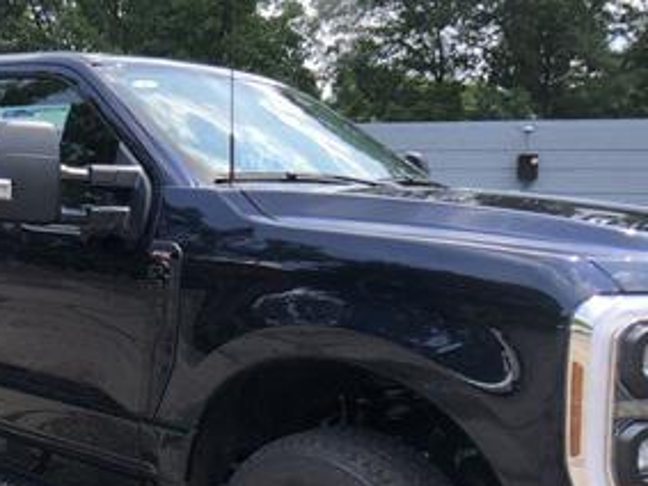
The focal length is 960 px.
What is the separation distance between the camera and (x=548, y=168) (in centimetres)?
1720

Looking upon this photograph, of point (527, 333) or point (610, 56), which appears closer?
point (527, 333)

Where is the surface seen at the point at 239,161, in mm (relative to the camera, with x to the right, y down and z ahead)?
(-293, -276, 3282)

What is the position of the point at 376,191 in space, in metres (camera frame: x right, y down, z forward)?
(0.16, -0.17, 3.17)

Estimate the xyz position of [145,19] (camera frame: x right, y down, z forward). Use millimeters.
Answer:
(-7330, -9107, 39055)

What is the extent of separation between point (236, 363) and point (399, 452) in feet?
1.71

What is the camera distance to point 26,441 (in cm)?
343

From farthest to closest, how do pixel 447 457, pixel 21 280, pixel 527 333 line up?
pixel 21 280, pixel 447 457, pixel 527 333

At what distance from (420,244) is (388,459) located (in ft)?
1.87

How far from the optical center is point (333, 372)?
109 inches

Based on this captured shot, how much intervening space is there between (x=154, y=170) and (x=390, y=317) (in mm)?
1016

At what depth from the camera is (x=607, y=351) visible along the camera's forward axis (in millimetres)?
2201

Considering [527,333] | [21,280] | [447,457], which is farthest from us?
[21,280]

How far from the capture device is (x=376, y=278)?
2.50m

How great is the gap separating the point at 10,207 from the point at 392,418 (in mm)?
1313

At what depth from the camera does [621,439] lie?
7.29 ft

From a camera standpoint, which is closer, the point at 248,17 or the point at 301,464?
the point at 301,464

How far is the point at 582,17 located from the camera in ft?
113

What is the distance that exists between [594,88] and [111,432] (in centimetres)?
3319

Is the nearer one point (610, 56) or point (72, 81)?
point (72, 81)

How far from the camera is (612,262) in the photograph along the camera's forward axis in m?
2.36

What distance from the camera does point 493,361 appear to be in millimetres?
2316

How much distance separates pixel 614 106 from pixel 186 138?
3303 cm
